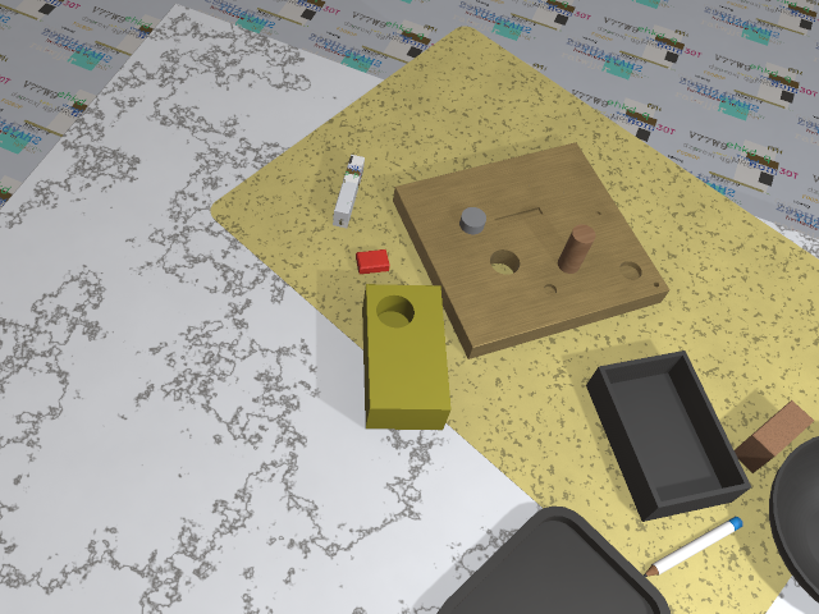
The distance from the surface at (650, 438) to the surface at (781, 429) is 107 mm.
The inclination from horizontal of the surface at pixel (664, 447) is 0 deg.
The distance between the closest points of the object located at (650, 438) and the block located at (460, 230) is 59 mm.
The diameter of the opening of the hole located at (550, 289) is 13 mm.
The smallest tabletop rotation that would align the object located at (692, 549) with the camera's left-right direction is 30 deg.
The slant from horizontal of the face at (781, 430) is 0 deg.
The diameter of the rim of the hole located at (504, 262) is 30 mm.
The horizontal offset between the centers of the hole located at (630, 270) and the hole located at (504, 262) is 124 mm.
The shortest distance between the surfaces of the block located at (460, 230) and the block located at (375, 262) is 33 mm.
